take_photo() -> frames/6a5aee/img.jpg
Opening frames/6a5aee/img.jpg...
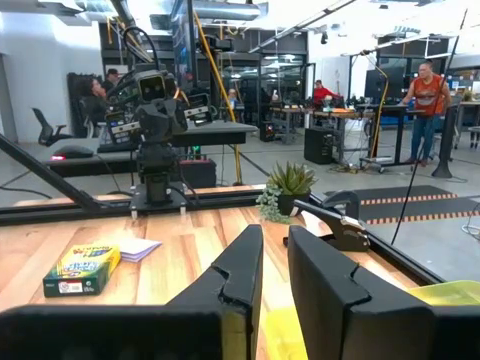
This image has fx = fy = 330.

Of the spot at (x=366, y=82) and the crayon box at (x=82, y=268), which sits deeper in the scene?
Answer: spot at (x=366, y=82)
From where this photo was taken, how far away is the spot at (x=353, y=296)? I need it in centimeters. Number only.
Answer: 6.1
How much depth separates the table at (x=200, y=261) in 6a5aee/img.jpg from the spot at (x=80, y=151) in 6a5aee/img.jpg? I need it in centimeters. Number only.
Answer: 55.1
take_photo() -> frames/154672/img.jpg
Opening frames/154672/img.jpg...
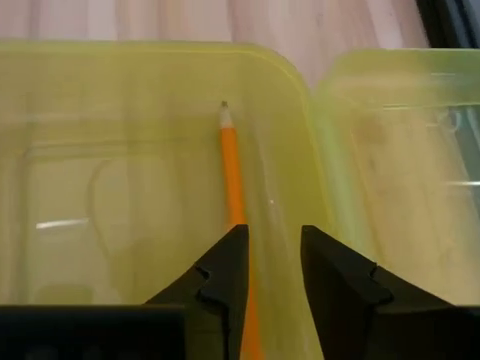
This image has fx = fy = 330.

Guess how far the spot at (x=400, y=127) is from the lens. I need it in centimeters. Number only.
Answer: 16.8
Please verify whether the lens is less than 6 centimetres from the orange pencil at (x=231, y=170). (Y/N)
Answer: N
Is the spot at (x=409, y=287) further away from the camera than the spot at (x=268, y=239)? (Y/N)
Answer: N
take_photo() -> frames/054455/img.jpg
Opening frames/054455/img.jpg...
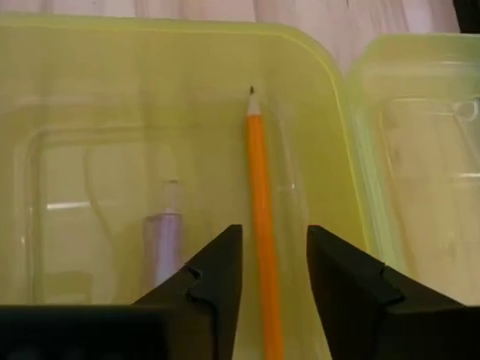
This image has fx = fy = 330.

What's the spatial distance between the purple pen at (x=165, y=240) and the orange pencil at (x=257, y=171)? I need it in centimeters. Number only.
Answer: 4.5
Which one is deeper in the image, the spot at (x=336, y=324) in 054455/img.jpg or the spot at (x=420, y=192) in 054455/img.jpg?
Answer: spot at (x=420, y=192) in 054455/img.jpg
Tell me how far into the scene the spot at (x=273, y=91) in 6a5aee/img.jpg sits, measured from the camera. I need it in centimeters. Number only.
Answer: 527.9
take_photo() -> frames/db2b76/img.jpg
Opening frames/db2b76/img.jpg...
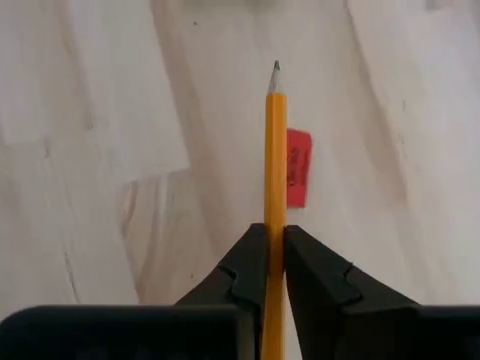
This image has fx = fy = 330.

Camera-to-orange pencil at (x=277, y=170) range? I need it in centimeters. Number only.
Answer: 10.6
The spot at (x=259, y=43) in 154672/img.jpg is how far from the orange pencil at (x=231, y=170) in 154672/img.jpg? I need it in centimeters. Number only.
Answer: 8.0
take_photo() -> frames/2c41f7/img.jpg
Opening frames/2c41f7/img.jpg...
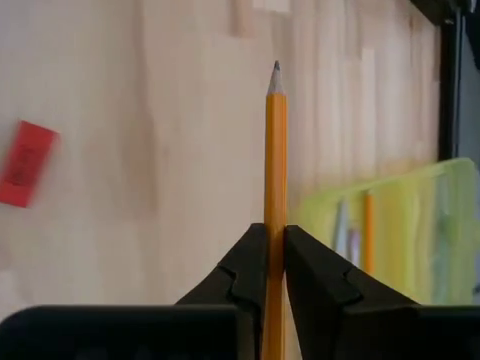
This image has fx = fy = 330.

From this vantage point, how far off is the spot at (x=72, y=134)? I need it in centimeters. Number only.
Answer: 21.0
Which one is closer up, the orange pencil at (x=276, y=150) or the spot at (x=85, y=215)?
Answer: orange pencil at (x=276, y=150)
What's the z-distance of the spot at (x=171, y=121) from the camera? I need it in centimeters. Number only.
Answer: 24.2
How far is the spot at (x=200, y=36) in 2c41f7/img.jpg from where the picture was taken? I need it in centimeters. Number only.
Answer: 24.8
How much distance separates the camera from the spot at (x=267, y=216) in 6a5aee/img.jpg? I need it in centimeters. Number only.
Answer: 70.1
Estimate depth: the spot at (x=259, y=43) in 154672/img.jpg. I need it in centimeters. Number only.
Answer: 17.8
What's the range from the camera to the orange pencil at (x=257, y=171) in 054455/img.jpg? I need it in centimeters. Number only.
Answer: 13.4
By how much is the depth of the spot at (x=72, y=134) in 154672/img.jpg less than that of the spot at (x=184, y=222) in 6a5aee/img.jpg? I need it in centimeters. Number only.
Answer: 54.9
